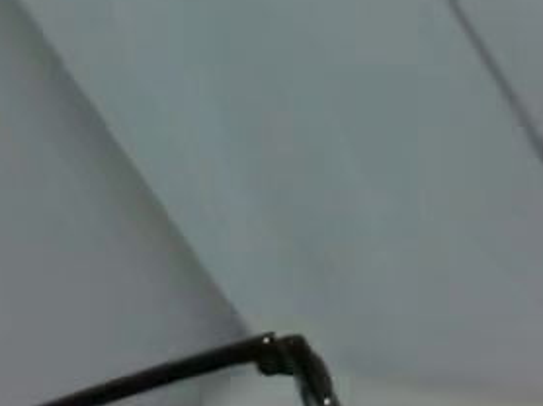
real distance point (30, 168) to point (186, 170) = 12 cm
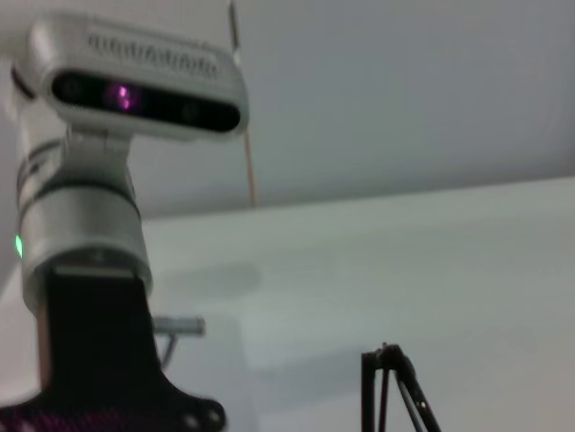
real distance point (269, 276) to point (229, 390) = 16 cm
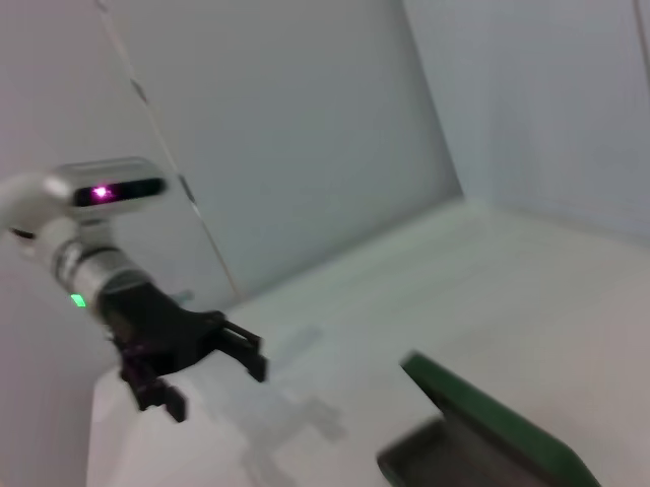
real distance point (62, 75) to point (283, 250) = 36 cm
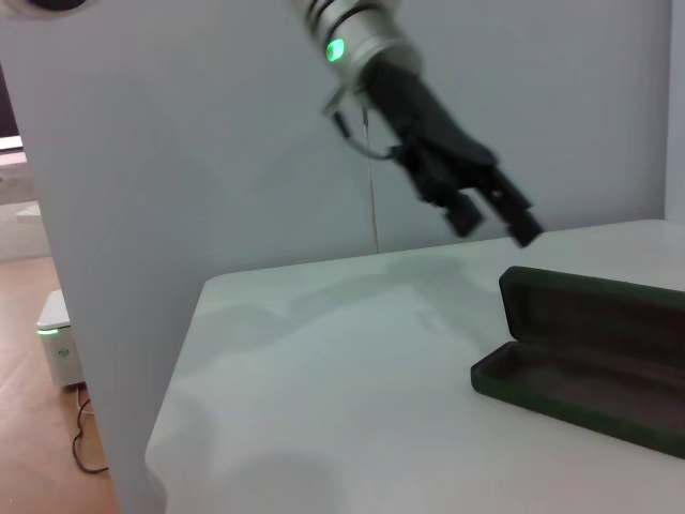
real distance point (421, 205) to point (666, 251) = 29 cm
